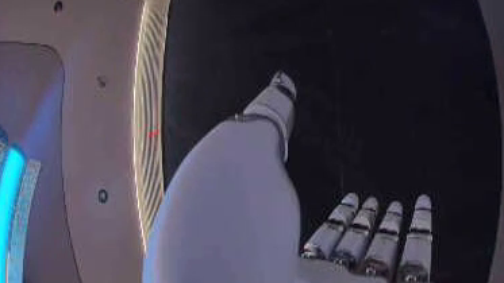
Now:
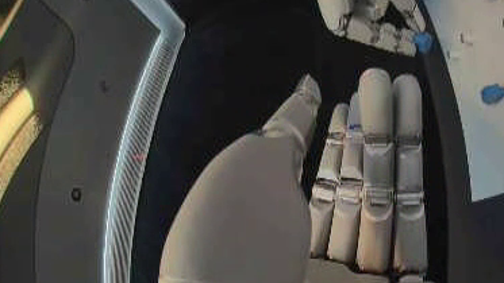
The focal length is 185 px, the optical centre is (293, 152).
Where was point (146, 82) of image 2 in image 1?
[143, 57]
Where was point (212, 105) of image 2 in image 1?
[214, 55]
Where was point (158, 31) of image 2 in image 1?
[142, 0]
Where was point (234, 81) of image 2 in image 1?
[232, 22]
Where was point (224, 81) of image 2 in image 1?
[222, 25]
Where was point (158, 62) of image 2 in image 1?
[150, 31]
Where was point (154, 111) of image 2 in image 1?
[158, 81]
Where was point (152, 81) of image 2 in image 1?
[148, 53]
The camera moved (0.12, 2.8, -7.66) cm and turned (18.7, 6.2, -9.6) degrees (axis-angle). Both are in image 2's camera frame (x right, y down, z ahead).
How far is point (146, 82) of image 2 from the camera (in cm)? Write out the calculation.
Same point in image 1: (143, 57)
Lens distortion: too large to triangulate
Depth ≈ 132.5 cm
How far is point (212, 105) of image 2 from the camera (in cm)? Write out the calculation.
Same point in image 1: (214, 55)
Lens distortion: too large to triangulate
Depth ≈ 103.5 cm
